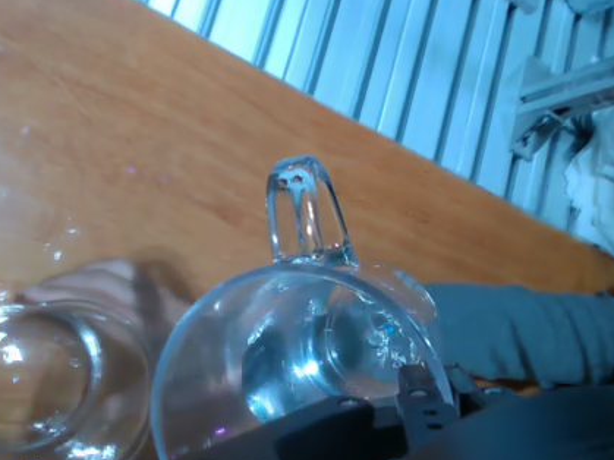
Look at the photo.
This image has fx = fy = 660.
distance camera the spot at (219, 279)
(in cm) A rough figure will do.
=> ~45 centimetres
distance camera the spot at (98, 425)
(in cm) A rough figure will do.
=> ~40 centimetres
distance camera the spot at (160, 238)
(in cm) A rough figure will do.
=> ~43 centimetres
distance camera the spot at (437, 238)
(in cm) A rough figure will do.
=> ~55 centimetres
